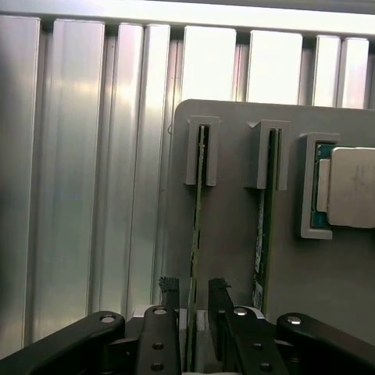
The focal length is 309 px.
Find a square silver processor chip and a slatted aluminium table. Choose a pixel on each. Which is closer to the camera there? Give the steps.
Square silver processor chip: pixel (365, 188), depth ≈ 16.4 cm
Slatted aluminium table: pixel (88, 157), depth ≈ 18.5 cm
Comparison: 16.4 < 18.5
Closer: square silver processor chip
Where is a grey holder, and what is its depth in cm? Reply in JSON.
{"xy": [235, 257], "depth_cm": 18.0}
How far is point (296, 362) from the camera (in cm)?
9.3
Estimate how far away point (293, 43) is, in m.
0.18
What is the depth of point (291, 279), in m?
0.18
